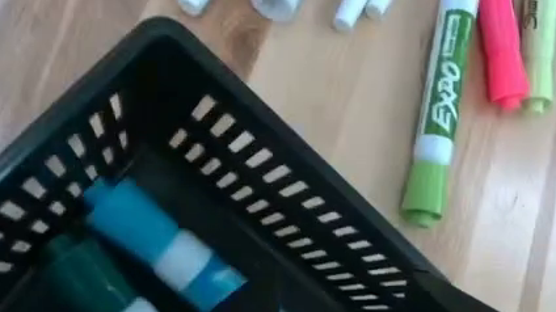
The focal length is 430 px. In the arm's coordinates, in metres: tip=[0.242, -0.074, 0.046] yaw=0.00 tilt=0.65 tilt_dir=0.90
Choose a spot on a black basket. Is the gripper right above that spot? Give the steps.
Black basket: pixel (213, 148)
Going straight down, the gripper lands at: (266, 286)
Gap right in the picture: about -0.030 m
Gap up in the picture: about 0.041 m
Picture right, in the arm's axes = (cos(yaw), sin(yaw)) = (cos(0.00), sin(0.00)) = (1.000, 0.000)
Picture up, in the arm's axes = (-sin(yaw), cos(yaw)) = (0.000, 1.000)
Move = gap right * picture right + gap up * picture up = -0.030 * (1.000, 0.000) + 0.041 * (0.000, 1.000) = (-0.030, 0.041) m
Goal = tip + move = (0.242, -0.074) + (-0.030, 0.041) = (0.212, -0.033) m
Distance to move = sqrt((-0.030)^2 + 0.041^2) = 0.051 m
Lined up (within 0.02 m)? 0.051 >= 0.02, so no
